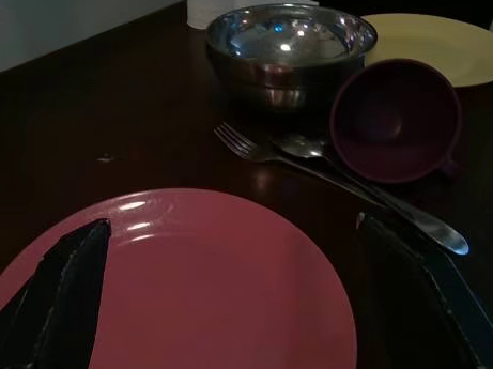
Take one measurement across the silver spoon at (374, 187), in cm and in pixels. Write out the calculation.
Physical span: about 17.1 cm
Edges: (286, 135), (468, 244)
Span in pixels = sqrt((468 - 286)^2 + (244 - 135)^2) = 212 px
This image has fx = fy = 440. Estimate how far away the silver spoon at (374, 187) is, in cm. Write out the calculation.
Distance = focal length * physical span / span in pixels = 440 * 17.1 / 212 = 35.5 cm
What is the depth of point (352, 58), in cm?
38.1
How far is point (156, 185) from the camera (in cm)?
36.2
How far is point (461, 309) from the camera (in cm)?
7.0
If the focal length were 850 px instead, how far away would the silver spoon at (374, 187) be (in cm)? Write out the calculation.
Distance = focal length * physical span / span in pixels = 850 * 17.1 / 212 = 68.6 cm
